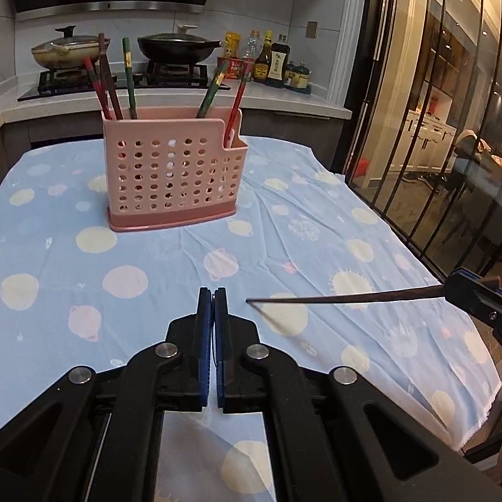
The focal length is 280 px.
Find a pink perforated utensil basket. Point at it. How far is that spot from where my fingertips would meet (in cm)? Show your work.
Where the fingertips would meet: pixel (212, 295), depth ~ 13.1 cm
Pink perforated utensil basket: pixel (170, 169), depth ~ 32.6 cm
Ahead = object depth - fingertip depth = 32.6 - 13.1 = 19.5 cm
Right of the fingertips ~ -5.0 cm
Down from the fingertips ~ -9.7 cm
Total distance = sqrt(ahead**2 + right**2 + down**2) = sqrt(19.5**2 + (-5.0)**2 + (-9.7)**2) = 22.3 cm
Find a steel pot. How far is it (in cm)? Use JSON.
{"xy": [64, 53], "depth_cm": 73.6}
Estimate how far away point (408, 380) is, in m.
0.209
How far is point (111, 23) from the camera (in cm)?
100.6
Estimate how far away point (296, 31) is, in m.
1.238
